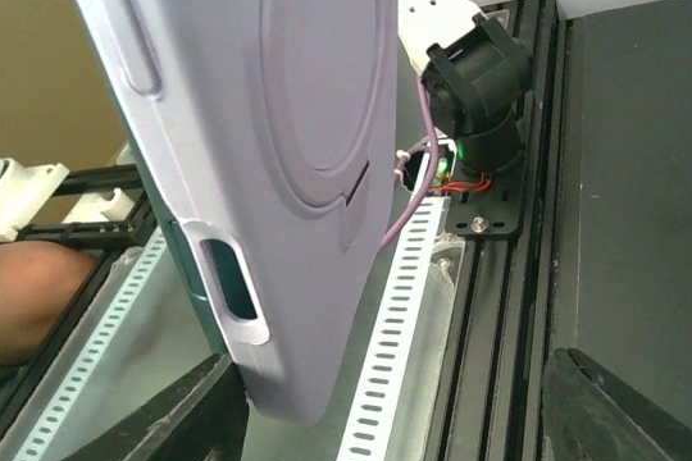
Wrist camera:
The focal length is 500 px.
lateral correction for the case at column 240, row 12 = left: 1.9 centimetres
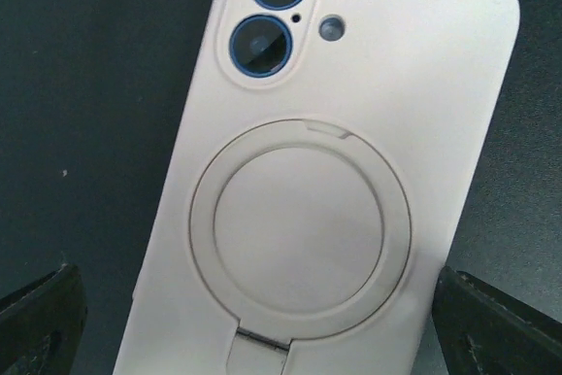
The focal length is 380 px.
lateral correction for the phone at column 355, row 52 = right: 2.4 centimetres
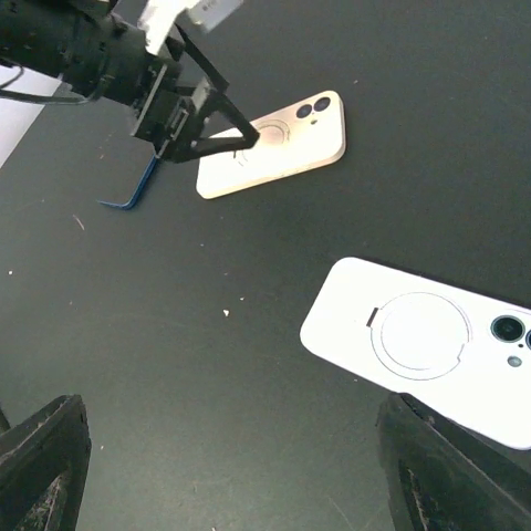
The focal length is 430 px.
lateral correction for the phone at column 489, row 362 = right: 14.8 centimetres
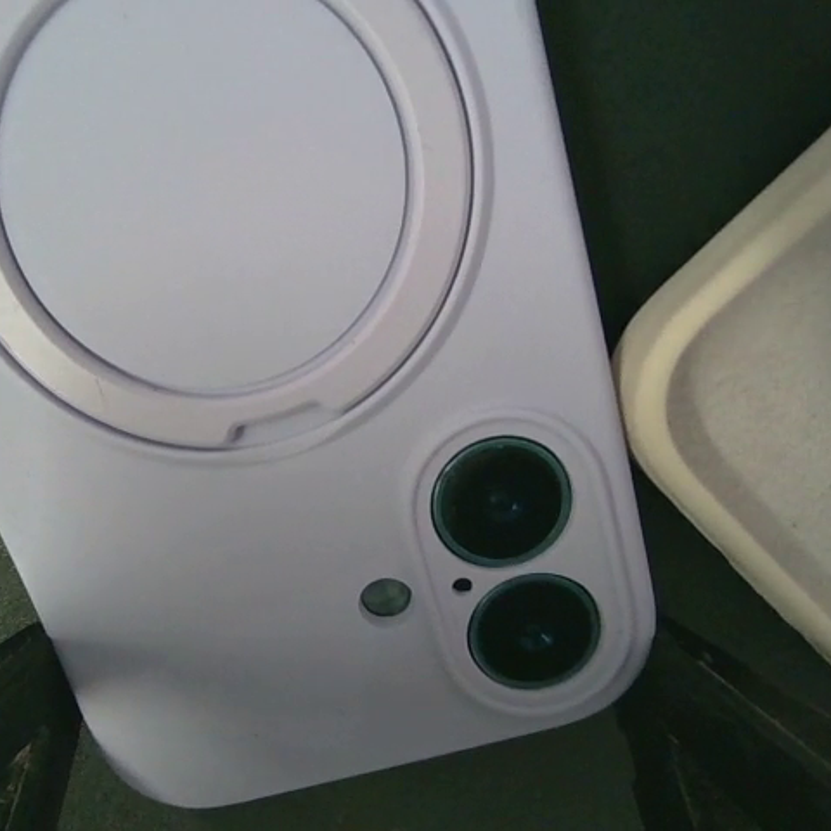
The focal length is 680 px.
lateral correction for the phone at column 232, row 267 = left: 1.3 centimetres
